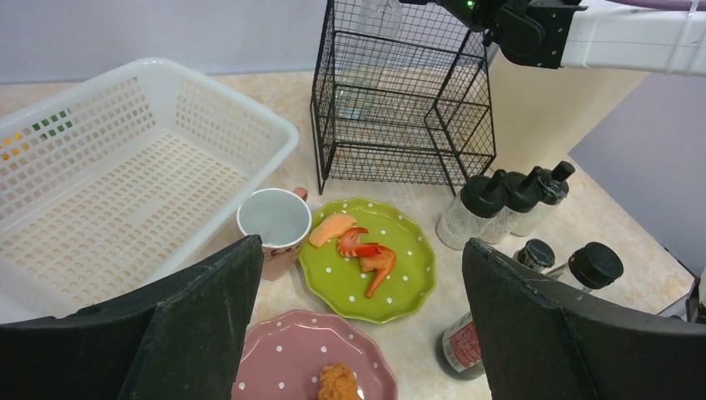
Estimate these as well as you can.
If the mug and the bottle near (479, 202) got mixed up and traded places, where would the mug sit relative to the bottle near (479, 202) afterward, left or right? Right
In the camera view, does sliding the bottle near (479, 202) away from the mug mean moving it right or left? Right
